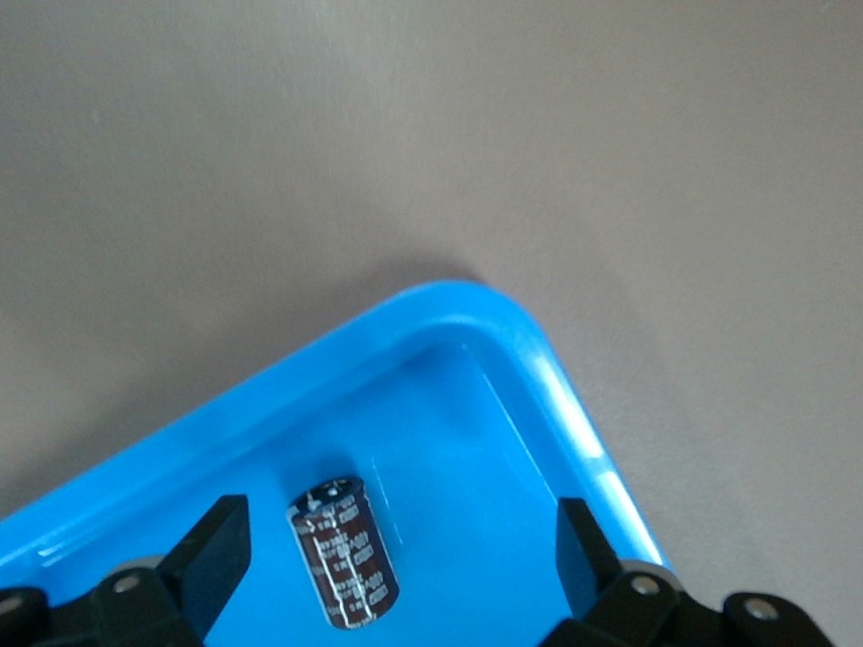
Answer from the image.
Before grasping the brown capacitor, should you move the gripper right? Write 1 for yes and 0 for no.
0

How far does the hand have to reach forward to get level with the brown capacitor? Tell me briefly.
The brown capacitor: 15 mm.

